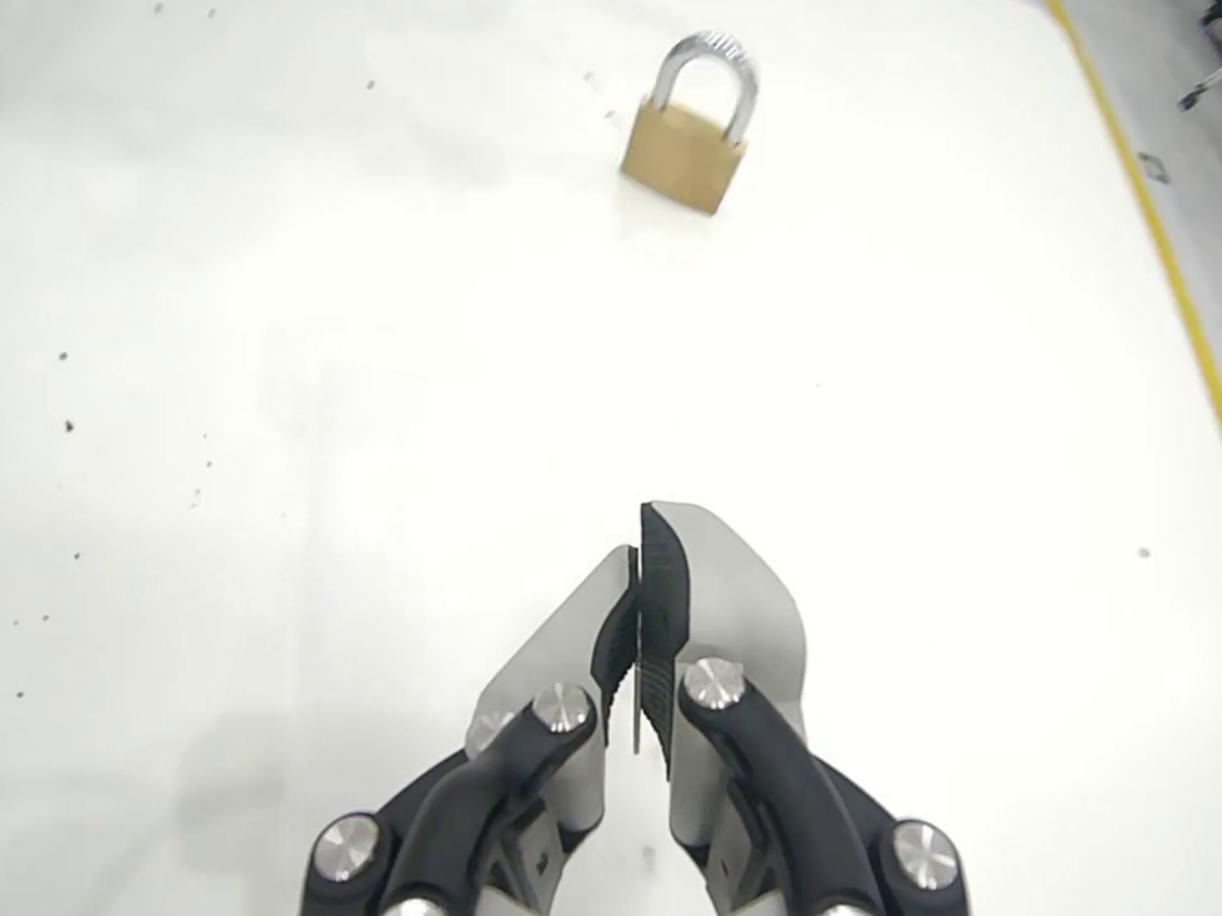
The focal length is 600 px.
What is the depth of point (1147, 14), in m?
2.10
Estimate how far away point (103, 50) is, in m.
0.21
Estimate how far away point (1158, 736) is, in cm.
21.2
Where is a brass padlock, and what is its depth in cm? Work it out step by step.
Position in the image: (681, 153)
Endpoints: (650, 93), (742, 137)
Span in the image = √((742 − 650)² + (137 − 93)²) = 102 px
Physical span ≈ 3.9 cm
Depth = focal length × physical span ÷ span in the image = 600 × 3.9 ÷ 102 = 22.9 cm
